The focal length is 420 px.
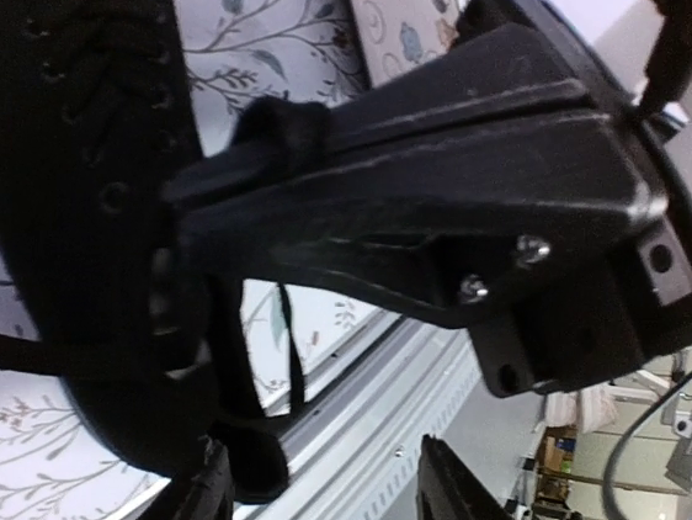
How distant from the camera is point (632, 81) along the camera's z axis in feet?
0.264

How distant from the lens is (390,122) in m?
0.064

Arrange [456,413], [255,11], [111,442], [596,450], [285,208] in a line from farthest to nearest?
[596,450], [456,413], [255,11], [111,442], [285,208]

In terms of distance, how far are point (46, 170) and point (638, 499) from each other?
5225mm

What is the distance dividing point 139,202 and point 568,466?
488.1cm

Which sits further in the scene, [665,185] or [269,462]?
[269,462]

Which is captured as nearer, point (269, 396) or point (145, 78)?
point (145, 78)

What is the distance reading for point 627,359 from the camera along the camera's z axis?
0.258 ft

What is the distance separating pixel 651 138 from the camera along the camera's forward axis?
0.240ft

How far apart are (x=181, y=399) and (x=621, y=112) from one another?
0.138 metres

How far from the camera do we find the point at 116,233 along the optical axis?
0.325 feet

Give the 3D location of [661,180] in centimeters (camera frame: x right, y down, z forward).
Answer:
(6.8, -1.6, 7.1)

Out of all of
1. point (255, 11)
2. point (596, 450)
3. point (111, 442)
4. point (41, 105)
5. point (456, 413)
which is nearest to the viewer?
point (41, 105)

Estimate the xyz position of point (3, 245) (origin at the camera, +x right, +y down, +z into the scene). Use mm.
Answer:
(-100, -3, 95)

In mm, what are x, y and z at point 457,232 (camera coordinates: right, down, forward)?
(18, -4, 66)

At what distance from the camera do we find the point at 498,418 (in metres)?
0.532

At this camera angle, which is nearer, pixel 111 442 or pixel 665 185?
pixel 665 185

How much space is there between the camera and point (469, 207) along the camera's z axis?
0.061 metres

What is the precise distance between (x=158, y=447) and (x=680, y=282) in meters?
0.148

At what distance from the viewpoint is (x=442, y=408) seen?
380 mm

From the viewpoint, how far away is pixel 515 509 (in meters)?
0.646

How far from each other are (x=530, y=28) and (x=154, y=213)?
0.100 meters
